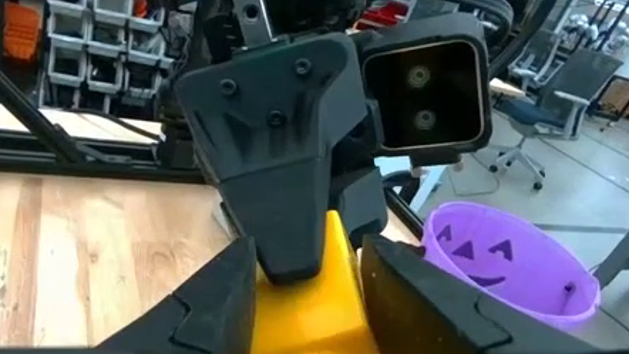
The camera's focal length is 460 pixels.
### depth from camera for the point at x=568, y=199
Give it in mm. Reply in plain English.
From the viewpoint of this photo, the point at x=568, y=199 is 4058mm away.

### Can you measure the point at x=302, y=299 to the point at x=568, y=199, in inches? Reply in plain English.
Straight-line distance, the point at x=302, y=299 to the point at x=568, y=199: 176.4in.

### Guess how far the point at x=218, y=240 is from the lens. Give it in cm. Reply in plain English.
In camera coordinates, the point at x=218, y=240 has a depth of 56.0cm.

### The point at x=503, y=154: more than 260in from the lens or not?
no

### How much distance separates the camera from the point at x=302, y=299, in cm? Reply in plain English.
The range from the camera to the point at x=302, y=299 is 10.1cm.

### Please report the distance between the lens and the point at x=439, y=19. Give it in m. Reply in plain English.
The point at x=439, y=19 has a depth from the camera of 0.186m.

